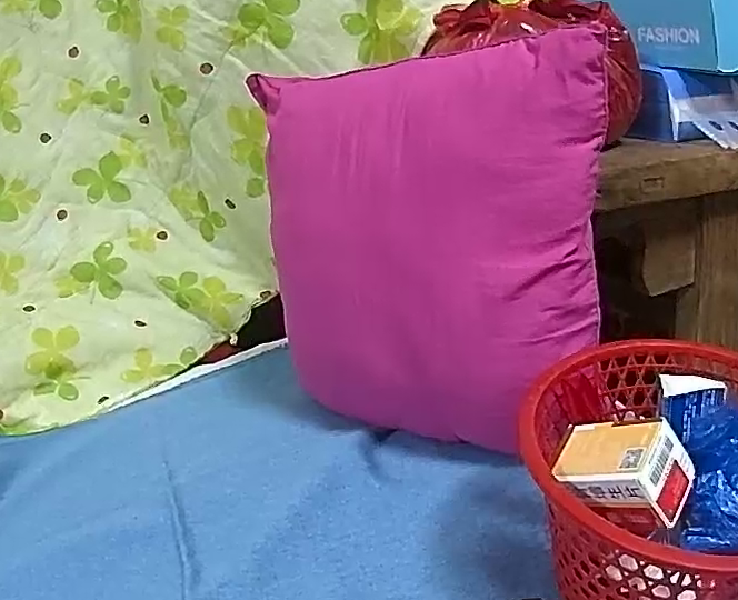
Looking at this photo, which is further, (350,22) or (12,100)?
(12,100)

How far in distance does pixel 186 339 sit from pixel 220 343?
0.196 ft

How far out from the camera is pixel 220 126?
3.253 feet

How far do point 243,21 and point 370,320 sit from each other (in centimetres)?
50.6

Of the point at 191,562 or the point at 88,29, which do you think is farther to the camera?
the point at 88,29

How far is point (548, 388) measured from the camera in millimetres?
477

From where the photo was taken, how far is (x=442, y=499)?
58.8 cm

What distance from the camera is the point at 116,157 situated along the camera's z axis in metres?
1.133

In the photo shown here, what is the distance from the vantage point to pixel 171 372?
3.443 feet

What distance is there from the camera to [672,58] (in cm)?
68.2

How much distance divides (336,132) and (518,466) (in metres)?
0.353

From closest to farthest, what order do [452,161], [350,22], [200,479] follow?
[452,161] < [200,479] < [350,22]

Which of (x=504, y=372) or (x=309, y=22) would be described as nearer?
(x=504, y=372)

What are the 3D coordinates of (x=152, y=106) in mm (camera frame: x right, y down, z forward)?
(-347, -336, 1079)

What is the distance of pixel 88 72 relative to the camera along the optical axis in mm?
1101

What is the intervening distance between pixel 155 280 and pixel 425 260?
0.661 meters

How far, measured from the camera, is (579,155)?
505 mm

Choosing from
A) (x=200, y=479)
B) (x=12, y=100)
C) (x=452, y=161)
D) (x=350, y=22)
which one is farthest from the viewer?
(x=12, y=100)

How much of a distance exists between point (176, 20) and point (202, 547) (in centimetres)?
75.0

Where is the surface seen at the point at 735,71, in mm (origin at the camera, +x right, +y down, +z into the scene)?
(409, -262, 645)

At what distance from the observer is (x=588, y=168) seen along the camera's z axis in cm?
50.8

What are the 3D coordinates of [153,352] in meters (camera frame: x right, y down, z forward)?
(-0.345, 0.082, 1.060)

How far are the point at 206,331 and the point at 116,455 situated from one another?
0.349m
